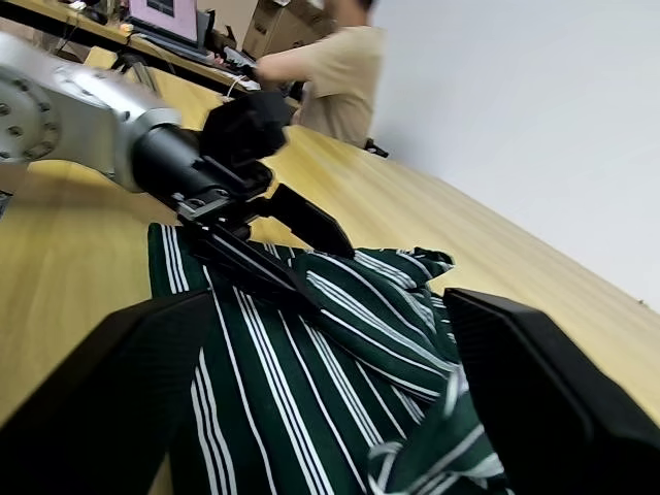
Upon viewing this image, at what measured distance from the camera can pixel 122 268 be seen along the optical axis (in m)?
0.184

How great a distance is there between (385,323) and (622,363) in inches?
13.57

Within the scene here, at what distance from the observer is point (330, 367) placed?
170mm

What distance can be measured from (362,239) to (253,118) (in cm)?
21.2

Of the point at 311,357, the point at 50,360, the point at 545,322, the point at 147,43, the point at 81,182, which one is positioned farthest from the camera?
the point at 147,43

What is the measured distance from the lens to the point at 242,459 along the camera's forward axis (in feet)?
0.383

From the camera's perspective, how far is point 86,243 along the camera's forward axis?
0.191 metres

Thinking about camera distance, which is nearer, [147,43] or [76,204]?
[76,204]

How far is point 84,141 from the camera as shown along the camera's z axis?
18.9 centimetres

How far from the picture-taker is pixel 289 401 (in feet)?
0.469

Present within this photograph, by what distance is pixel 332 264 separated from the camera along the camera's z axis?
0.741 ft

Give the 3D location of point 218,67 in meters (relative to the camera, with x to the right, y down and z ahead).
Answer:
(-0.405, -0.718, 1.134)

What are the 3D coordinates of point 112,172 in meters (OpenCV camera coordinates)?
(-0.142, -0.061, 0.205)

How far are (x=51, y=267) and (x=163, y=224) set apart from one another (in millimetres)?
79

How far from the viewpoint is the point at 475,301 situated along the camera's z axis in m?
0.082

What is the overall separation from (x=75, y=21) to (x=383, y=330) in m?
1.328

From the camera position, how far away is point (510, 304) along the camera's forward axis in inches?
2.90

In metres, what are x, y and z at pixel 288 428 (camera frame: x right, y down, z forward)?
(-0.018, 0.069, 0.133)

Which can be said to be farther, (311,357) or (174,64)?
(174,64)

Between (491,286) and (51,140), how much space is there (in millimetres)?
444

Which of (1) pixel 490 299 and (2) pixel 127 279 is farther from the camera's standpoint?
(2) pixel 127 279

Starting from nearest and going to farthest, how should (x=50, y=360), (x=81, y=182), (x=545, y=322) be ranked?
(x=545, y=322), (x=50, y=360), (x=81, y=182)

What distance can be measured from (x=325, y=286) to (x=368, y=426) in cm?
9.3
